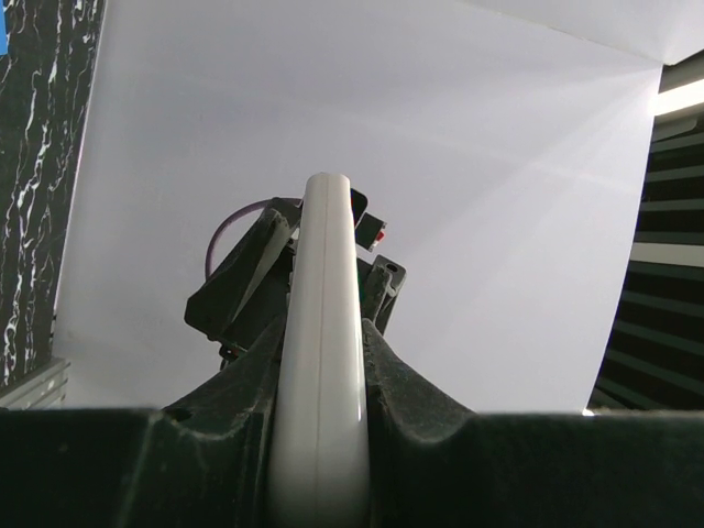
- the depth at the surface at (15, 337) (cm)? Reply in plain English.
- Measured from the camera, the surface at (15, 337) is 59.6cm away.
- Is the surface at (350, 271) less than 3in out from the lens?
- no
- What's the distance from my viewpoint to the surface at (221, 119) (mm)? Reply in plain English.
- The surface at (221, 119) lies at roughly 783mm from the camera.
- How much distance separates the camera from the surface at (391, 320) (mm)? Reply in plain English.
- The distance between the lens and the surface at (391, 320) is 839mm.
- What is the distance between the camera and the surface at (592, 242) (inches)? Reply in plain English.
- The distance from the camera to the surface at (592, 242) is 34.4in.
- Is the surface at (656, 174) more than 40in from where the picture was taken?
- yes
